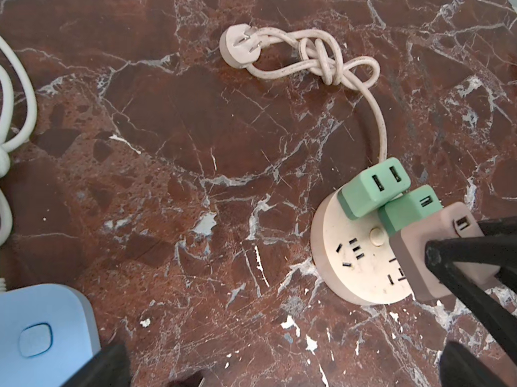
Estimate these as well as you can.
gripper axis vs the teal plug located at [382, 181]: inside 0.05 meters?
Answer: Nope.
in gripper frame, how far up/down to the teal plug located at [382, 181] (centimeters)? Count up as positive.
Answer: -2.9
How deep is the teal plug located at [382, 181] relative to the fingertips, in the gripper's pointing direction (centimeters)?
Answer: 15.7
